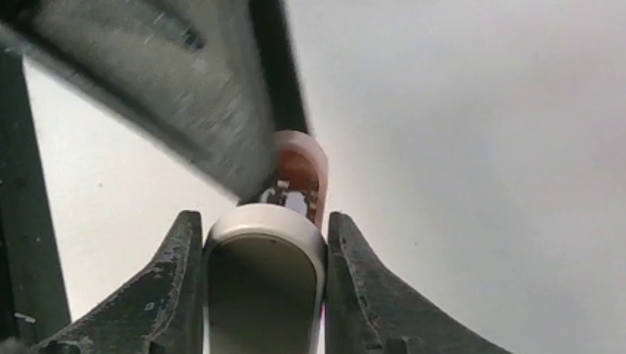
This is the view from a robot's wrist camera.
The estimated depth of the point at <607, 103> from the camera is 39 centimeters.
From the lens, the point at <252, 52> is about 14 centimeters away.
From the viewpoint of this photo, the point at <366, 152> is 38 centimeters away.
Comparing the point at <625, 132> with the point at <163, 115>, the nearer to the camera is the point at <163, 115>.
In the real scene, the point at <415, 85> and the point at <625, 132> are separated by 13 centimeters, point to point.
